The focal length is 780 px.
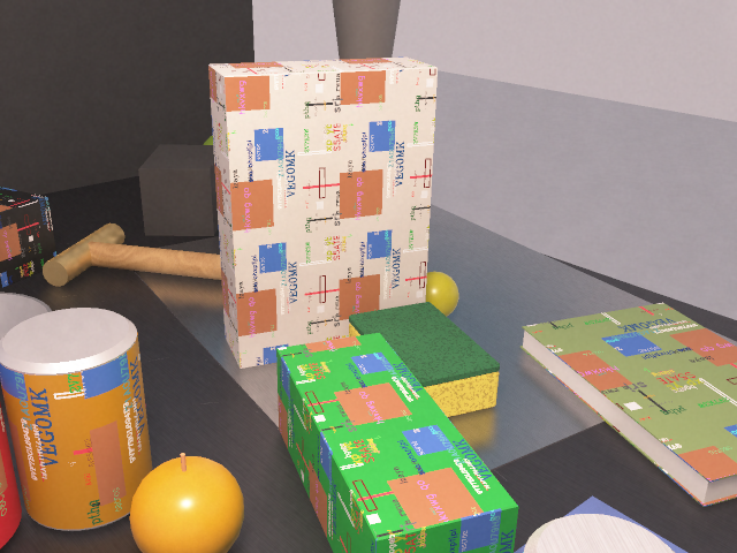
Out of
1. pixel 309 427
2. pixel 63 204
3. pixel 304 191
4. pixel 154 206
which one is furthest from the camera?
pixel 63 204

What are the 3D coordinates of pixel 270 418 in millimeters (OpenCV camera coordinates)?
(-70, 101, 552)

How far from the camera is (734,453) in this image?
49.1cm

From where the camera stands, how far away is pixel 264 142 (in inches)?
21.67

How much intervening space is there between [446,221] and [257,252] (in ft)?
1.33

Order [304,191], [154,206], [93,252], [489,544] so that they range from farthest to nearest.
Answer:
[154,206] > [93,252] > [304,191] > [489,544]

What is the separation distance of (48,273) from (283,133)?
32.8 cm

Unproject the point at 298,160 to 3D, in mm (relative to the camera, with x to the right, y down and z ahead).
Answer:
(-50, -84, 565)

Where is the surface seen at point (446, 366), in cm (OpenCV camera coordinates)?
(5.5, 6.4, 55.1)

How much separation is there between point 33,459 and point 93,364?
6.7 centimetres

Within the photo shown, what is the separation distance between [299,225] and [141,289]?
0.789ft

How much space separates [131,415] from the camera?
1.438ft

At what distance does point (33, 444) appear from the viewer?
0.42 meters

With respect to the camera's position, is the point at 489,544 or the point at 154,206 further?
the point at 154,206

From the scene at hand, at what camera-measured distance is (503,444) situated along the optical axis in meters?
0.53

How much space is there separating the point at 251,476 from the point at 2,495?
14.4 cm

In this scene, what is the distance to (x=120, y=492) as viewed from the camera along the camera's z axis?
444 mm

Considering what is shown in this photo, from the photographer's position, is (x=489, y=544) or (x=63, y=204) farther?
(x=63, y=204)

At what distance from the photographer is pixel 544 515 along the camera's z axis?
0.47 m

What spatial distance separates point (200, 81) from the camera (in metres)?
1.12

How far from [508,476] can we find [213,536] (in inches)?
7.73

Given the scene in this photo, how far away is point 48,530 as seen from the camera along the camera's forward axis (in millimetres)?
446

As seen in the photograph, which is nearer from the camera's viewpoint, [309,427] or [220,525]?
[220,525]
